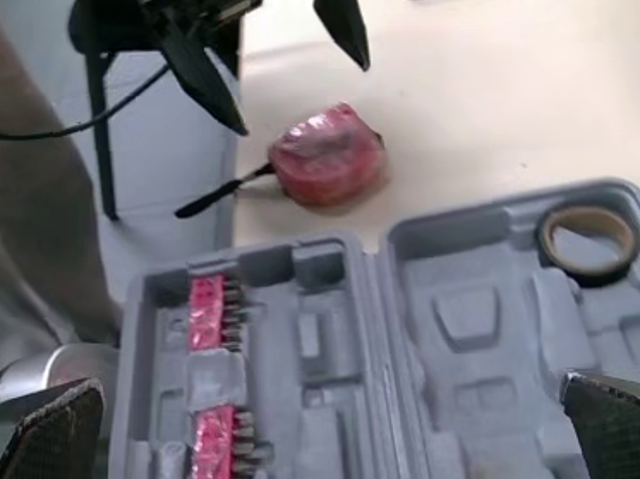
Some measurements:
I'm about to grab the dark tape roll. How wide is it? It measures about 44 mm.
